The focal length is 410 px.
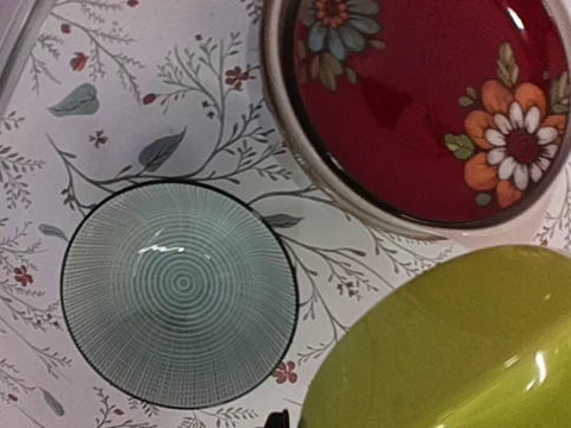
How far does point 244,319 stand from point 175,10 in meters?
0.179

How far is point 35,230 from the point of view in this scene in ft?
0.717

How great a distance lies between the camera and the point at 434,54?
18.4 cm

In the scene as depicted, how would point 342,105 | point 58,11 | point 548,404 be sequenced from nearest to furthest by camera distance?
point 548,404 < point 342,105 < point 58,11

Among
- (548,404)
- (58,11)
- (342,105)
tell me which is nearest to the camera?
(548,404)

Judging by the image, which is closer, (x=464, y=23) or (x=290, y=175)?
(x=464, y=23)

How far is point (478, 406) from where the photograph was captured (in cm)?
11.5

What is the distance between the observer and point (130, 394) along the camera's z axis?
17.4 cm

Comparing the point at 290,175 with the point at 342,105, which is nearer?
the point at 342,105

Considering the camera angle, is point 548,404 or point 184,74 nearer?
point 548,404

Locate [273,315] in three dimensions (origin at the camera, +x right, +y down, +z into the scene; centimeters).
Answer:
(-0.6, 4.9, 19.2)

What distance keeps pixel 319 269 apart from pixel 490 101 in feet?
0.447

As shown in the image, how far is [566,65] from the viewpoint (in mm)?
181

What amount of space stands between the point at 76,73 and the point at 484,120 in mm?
230

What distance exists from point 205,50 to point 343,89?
3.44 inches

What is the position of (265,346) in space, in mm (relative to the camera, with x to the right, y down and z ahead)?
(-10, 64, 189)

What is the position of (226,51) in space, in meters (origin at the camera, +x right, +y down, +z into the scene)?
(-0.034, -0.092, 0.216)

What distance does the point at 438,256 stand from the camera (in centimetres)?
24.4

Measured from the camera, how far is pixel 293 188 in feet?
0.756

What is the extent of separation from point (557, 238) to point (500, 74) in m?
0.142

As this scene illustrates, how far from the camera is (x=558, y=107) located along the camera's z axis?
0.185 meters

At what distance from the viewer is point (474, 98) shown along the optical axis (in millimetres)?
188

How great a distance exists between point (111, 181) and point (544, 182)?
24.3 centimetres
